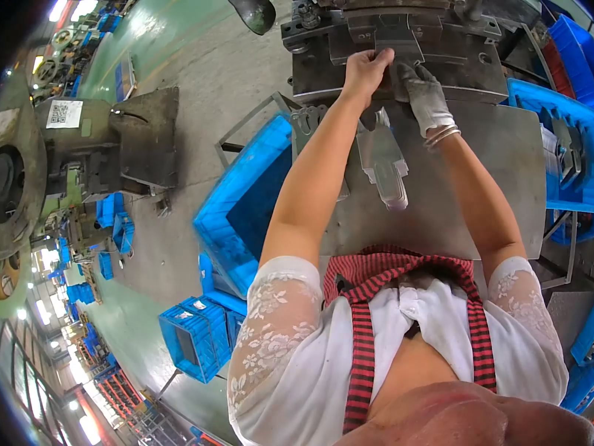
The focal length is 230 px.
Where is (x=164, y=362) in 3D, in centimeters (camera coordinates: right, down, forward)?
(-205.4, 204.4, 250.3)

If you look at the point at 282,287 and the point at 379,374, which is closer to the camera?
the point at 379,374

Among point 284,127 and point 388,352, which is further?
point 284,127

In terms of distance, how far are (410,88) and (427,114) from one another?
4.6 centimetres

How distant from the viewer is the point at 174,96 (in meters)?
1.558

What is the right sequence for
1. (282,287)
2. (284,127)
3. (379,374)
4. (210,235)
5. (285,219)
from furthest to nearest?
(210,235) > (284,127) > (285,219) > (282,287) > (379,374)

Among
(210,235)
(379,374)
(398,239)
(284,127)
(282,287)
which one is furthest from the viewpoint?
(210,235)

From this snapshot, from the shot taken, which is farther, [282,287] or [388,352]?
[282,287]

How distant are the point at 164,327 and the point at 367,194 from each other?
51.36 inches

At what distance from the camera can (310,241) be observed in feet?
0.935

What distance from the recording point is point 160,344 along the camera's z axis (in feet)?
7.835

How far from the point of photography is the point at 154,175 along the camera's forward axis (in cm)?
150.9

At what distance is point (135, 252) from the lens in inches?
85.79

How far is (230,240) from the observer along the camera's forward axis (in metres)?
0.779

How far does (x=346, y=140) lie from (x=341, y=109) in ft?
0.143

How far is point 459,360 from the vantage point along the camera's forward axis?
0.136 meters

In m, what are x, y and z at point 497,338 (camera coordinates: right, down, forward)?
(0.186, 0.108, 0.129)

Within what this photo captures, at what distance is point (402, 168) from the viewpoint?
382mm

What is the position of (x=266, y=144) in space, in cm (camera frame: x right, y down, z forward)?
(-8.8, -21.9, 60.9)

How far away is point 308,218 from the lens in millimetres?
284

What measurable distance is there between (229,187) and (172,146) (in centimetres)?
135.7

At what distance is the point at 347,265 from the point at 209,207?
45.4cm

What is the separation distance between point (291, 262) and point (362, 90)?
24.0cm
